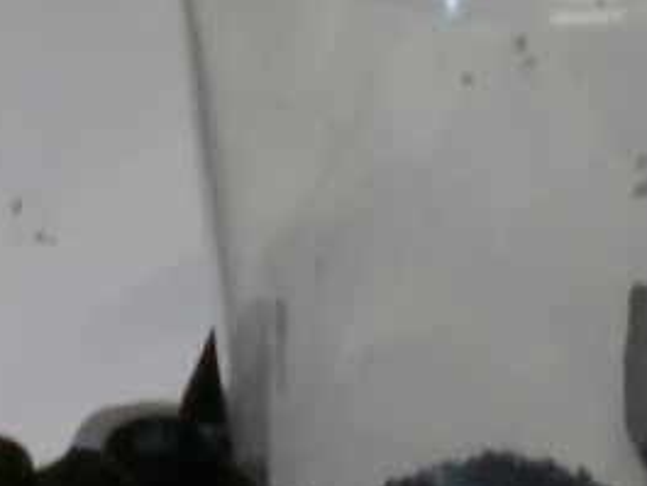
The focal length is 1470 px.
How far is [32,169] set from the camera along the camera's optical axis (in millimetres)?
436

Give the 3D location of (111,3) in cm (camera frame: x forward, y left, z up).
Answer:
(46.8, 6.8, 7.7)

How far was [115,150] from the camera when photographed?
424 millimetres

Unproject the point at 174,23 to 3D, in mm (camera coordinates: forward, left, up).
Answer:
(446, 45, 67)

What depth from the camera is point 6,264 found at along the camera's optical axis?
0.417m

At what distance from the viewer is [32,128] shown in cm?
44.8

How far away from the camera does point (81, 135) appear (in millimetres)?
436

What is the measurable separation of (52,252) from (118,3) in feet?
0.319

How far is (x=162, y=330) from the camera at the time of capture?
375 millimetres

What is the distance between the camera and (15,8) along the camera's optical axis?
1.610ft

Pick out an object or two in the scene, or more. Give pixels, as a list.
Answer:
- jar (545, 10)

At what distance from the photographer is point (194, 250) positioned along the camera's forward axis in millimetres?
387
